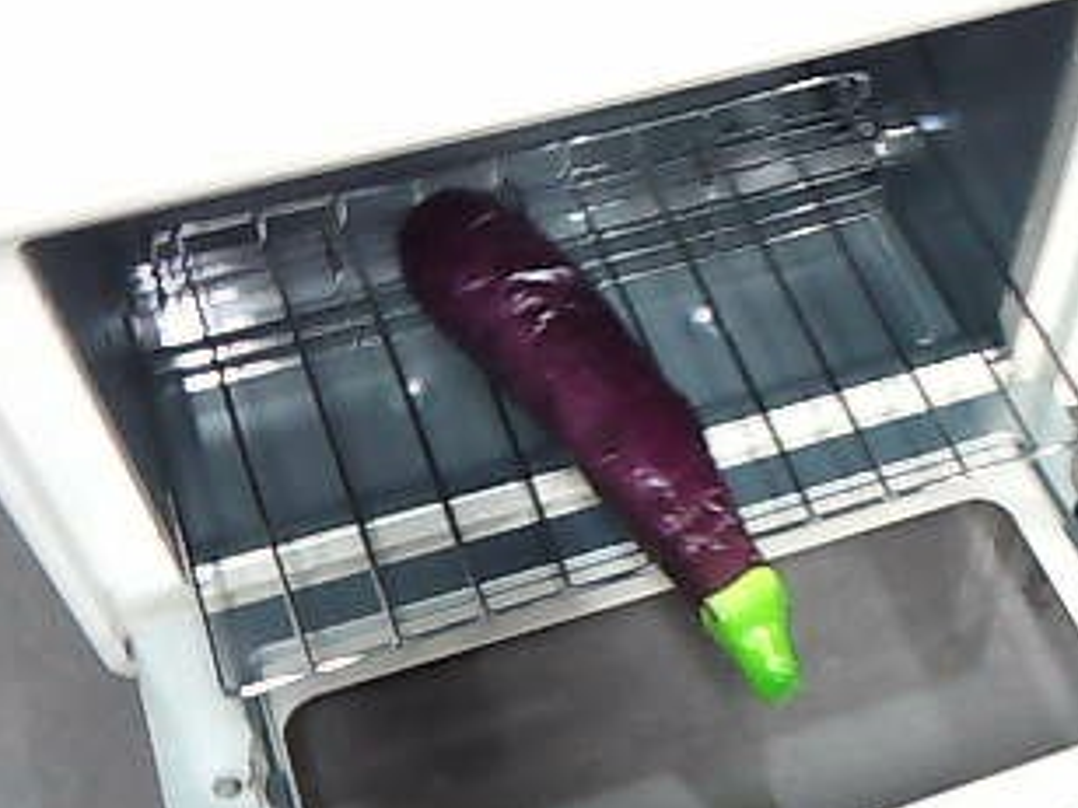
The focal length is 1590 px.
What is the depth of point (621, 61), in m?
0.337
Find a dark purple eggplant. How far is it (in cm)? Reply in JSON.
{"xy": [582, 390], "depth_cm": 40.3}
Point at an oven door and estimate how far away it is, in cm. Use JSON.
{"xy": [680, 802], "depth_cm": 47.6}
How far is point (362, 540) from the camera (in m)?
0.459
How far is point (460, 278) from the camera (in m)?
0.414
